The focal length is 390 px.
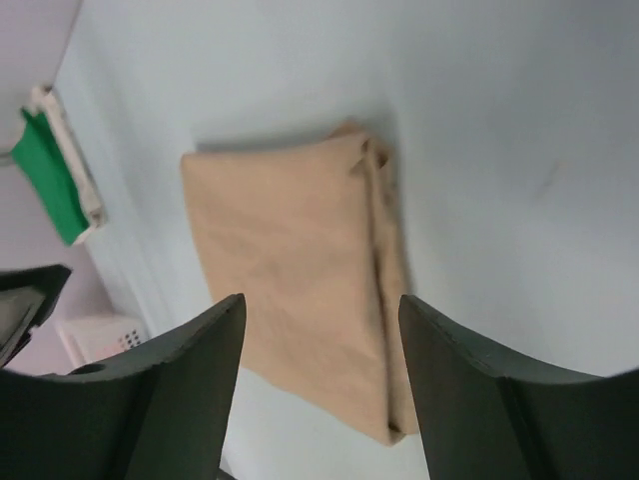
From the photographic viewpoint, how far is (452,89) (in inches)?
8.45

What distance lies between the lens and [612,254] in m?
0.194

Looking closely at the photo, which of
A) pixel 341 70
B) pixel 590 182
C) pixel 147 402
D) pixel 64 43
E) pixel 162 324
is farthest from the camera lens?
pixel 162 324

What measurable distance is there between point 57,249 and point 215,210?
0.645 metres

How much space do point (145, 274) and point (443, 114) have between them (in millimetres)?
536

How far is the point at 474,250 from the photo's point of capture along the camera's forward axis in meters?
0.241

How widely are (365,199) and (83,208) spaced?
55.3 cm

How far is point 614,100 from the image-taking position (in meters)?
0.171

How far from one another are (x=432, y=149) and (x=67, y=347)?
33.43 inches

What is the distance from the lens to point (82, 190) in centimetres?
61.5

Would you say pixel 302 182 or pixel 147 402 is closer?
pixel 147 402

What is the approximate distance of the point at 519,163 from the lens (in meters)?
0.206

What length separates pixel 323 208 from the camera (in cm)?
28.7

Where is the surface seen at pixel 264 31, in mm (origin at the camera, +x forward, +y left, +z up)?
(284, 41, 158)

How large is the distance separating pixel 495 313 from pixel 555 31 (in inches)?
6.24

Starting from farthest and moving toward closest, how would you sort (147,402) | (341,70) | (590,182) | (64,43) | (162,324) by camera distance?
1. (162,324)
2. (64,43)
3. (341,70)
4. (590,182)
5. (147,402)

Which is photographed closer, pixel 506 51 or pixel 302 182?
pixel 506 51

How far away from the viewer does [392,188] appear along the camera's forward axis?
0.255 metres

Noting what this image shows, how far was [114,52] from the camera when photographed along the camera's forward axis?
42.8 centimetres

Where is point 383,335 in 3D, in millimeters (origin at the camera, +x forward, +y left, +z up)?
(298, -48, -67)

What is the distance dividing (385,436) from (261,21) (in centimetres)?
34.2

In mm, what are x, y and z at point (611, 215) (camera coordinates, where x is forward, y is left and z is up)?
(188, -143, 16)
